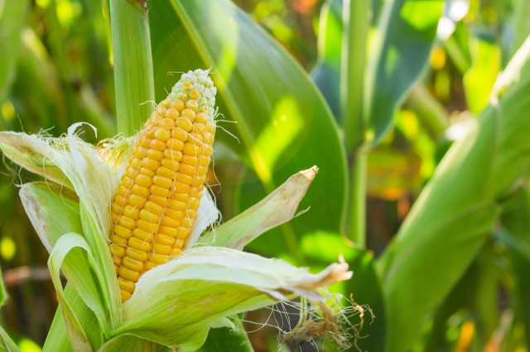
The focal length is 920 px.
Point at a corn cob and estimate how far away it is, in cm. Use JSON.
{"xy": [164, 180], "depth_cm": 60.2}
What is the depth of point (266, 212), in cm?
59.7
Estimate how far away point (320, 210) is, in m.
0.871
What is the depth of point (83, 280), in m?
0.578
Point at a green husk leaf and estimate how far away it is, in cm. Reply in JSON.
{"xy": [215, 290], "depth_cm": 54.6}
